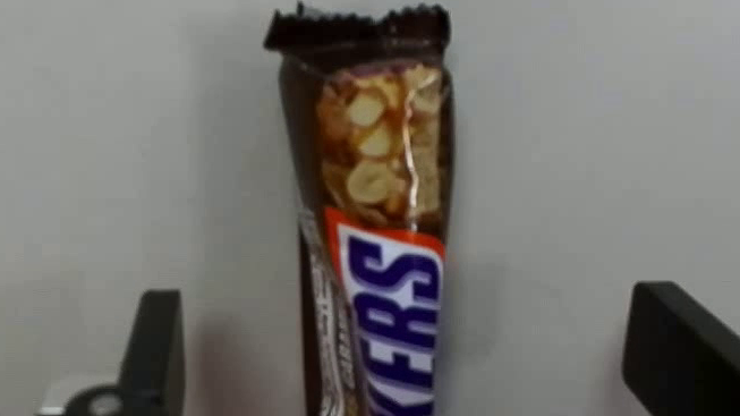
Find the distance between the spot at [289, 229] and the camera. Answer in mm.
roughly 176 millimeters

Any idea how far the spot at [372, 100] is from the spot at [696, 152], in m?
roughly 0.077 meters

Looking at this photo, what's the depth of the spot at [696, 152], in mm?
roughly 185 millimeters

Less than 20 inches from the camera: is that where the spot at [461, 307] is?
yes

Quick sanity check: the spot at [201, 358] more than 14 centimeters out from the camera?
yes

